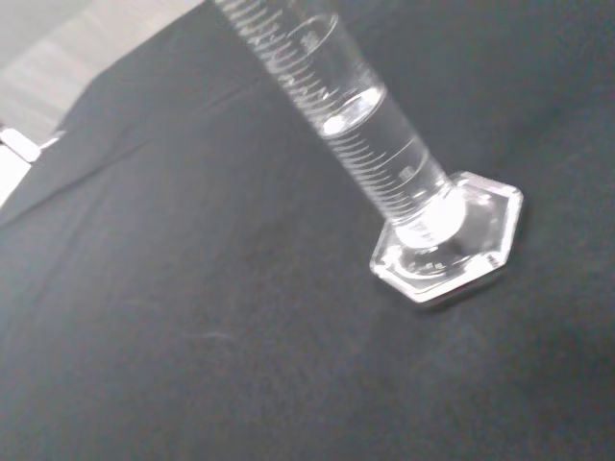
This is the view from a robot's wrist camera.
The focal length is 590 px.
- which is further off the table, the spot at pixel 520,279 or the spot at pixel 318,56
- the spot at pixel 318,56
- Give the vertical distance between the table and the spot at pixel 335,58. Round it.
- 9 cm
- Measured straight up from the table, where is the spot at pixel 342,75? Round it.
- 9 cm
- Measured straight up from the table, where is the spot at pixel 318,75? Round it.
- 9 cm
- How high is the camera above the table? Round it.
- 16 cm
